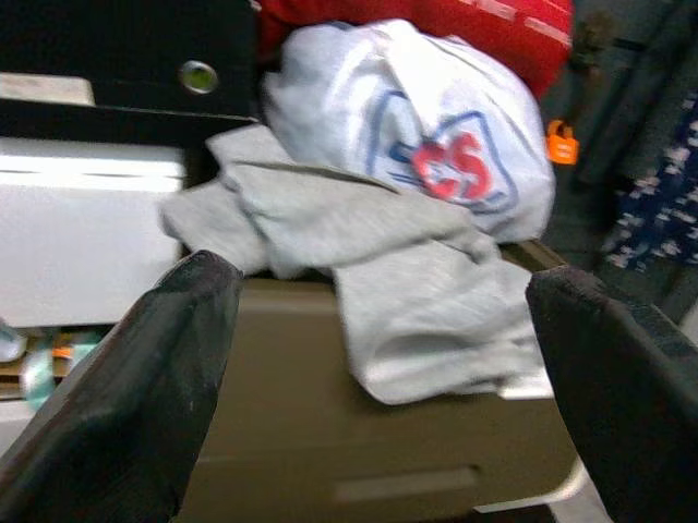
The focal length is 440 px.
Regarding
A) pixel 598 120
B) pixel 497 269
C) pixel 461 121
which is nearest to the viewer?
pixel 497 269

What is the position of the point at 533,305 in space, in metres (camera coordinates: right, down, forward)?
(0.042, 0.011, 0.100)

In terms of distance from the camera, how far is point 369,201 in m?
0.35

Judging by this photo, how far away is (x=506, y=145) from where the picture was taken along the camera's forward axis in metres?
0.44

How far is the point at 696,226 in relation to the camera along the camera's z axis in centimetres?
98.5

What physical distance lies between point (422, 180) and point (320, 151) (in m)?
0.10

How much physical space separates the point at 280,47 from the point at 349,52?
0.12m

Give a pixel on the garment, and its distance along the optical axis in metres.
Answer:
[360, 251], 0.322 metres

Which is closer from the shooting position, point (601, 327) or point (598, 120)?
point (601, 327)

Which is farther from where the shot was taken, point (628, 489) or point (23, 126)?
point (23, 126)

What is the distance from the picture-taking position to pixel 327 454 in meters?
0.34

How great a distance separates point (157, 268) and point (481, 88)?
1.185 feet

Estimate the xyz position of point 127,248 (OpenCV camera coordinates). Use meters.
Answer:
(-0.199, -0.009, 0.403)

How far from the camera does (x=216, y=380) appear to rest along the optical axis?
0.08 m

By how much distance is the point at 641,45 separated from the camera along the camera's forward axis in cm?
81.7

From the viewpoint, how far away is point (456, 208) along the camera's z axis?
0.37 meters

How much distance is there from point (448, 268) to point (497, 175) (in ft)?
0.52

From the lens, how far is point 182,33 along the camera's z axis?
0.34 m
